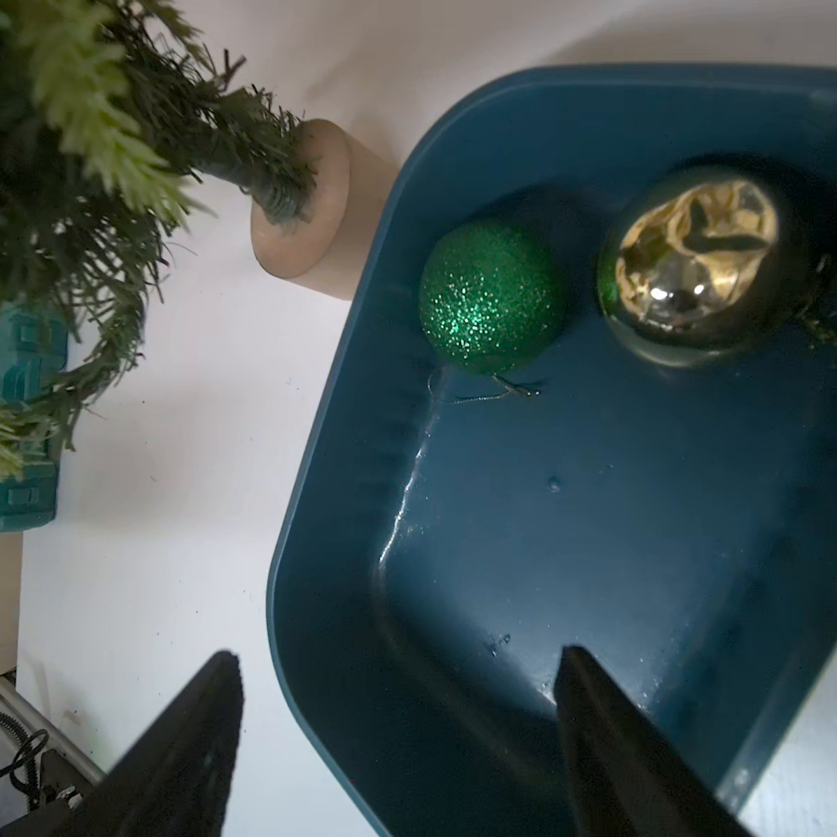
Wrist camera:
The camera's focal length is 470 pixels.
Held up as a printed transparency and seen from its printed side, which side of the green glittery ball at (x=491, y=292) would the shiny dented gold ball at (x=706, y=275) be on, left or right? Right.
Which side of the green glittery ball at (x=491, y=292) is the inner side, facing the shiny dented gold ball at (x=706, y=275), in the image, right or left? Right.
